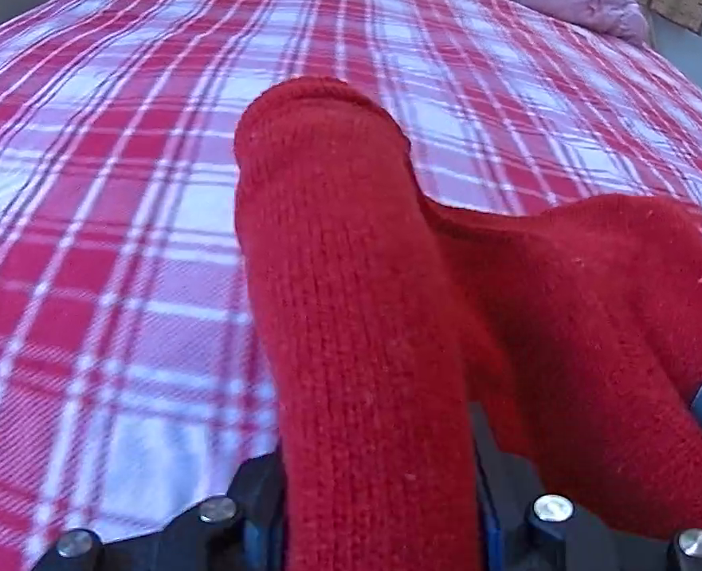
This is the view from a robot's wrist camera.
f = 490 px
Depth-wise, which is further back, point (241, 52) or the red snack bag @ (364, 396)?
I'd need a view that shows the red snack bag, and this one doesn't.
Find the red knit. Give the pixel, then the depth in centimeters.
(369, 388), 8.6 cm
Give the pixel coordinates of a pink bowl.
This photo doesn't show any pink bowl.
